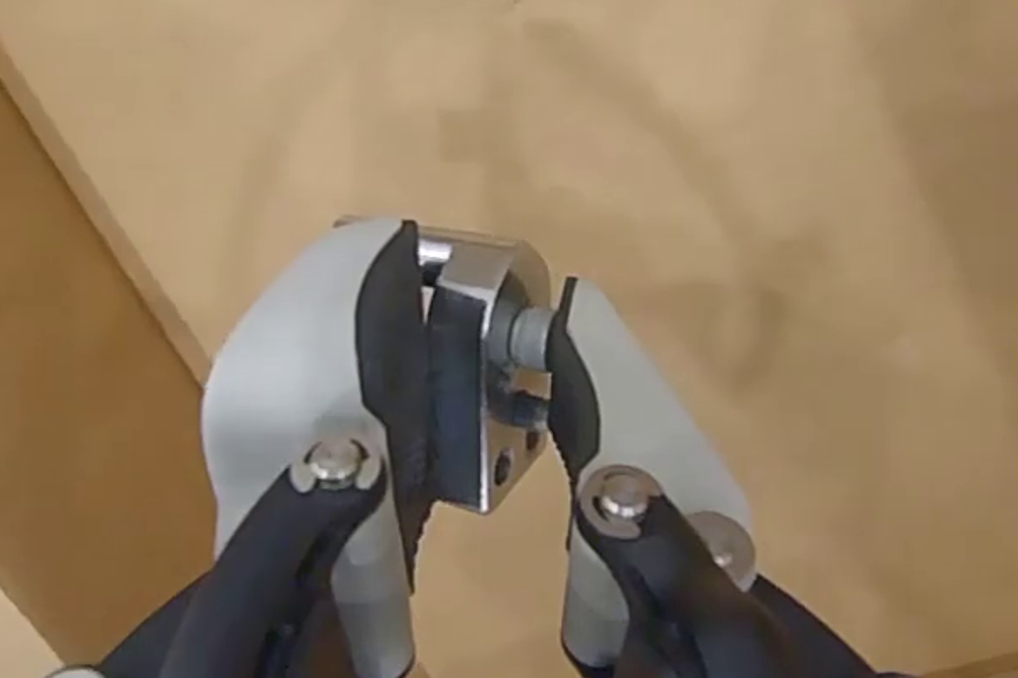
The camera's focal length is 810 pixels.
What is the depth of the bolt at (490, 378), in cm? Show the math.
Actual size ≈ 4.6 cm
Opposite edges: (483, 241), (498, 504)
Size in the image = √((498 − 483)² + (504 − 241)²) = 263 px
Distance from the camera = focal length × actual size ÷ size in the image = 810 × 4.6 ÷ 263 = 14.2 cm
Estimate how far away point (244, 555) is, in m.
0.084
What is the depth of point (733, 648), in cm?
7.4
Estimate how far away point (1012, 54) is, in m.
0.132
